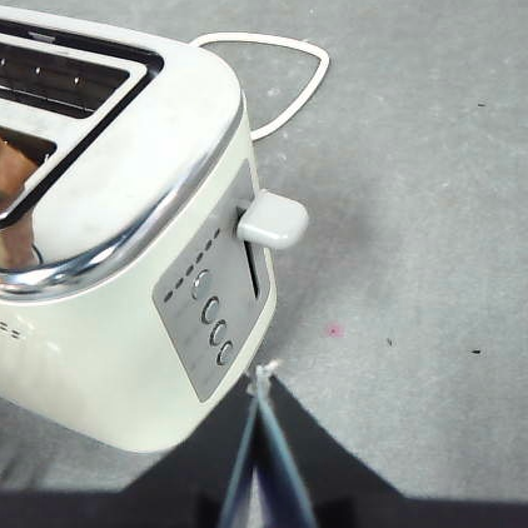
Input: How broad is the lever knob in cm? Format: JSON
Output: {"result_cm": 3.0}
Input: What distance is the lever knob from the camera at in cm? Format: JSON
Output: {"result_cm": 26.7}
